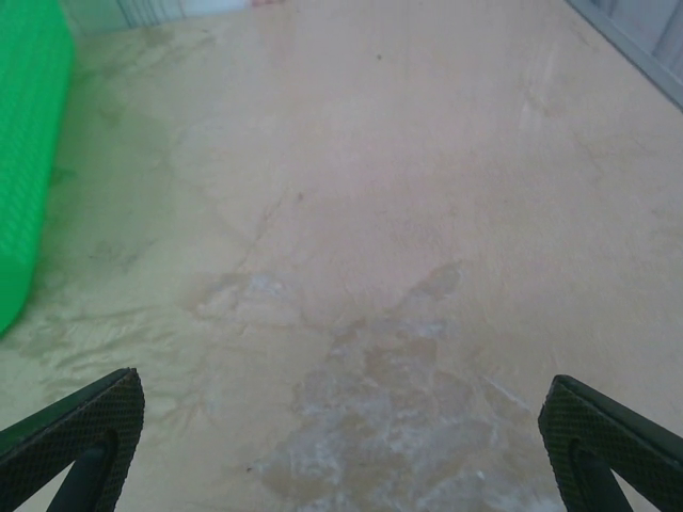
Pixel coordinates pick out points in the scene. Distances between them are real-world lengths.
The estimated distance from the point at (161, 394) to the point at (525, 129) is 231mm.
Of the point at (281, 189) and the point at (657, 383), the shallower in depth is the point at (657, 383).
Between the point at (45, 178) and the point at (566, 307), the lens is nearest to the point at (566, 307).
Taking depth into account, the point at (45, 178) and the point at (657, 383) are 314mm apart.
